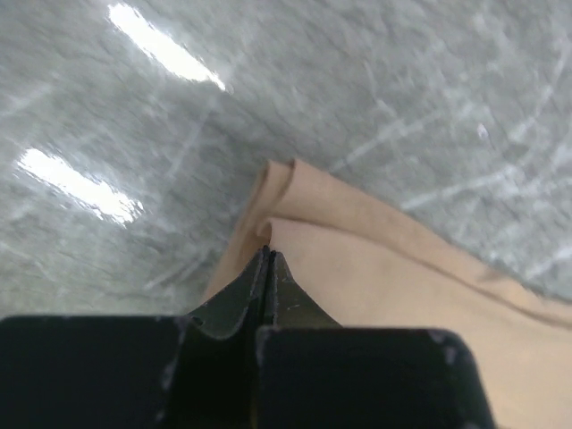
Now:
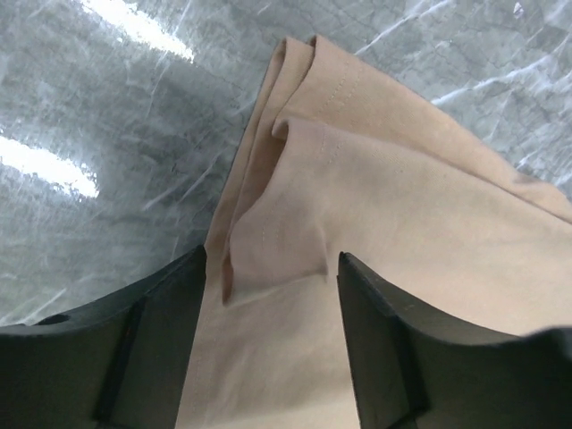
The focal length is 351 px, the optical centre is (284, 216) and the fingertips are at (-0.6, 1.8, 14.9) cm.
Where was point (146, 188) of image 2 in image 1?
[149, 272]
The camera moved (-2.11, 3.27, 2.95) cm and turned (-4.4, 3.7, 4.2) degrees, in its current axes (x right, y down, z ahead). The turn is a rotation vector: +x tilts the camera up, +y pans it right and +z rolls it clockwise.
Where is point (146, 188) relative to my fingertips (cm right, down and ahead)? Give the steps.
In image 1: (149, 272)
Lens distortion: small
With the camera's turn undone = (149, 272) rotated by (4.4, -3.7, -4.2) degrees = (127, 256)
Shift in y = 256 - 188 = 68 px
Pixels from centre = 256 - 216 = 40 px
Depth = (focal length * move down - pixels from centre * move ahead) / shift = (351 * 3.27 - 40 * 2.95) / 68 = (1147.77 - 118) / 68 = 1029.77 / 68 = 15.1 cm
Right of the camera = (x - centre x) * depth / focal length = (146 - 284) * 15.1 / 351 = -5.9 cm
Down from the camera = (y - centre y) * depth / focal length = (188 - 216) * 15.1 / 351 = -1.2 cm
Offset = (right, down, depth) - fingertips = (-5.9, -1.2, 15.1) - (-0.6, 1.8, 14.9) = (-5.3, -3.0, 0.2) cm
Between the fingers? no
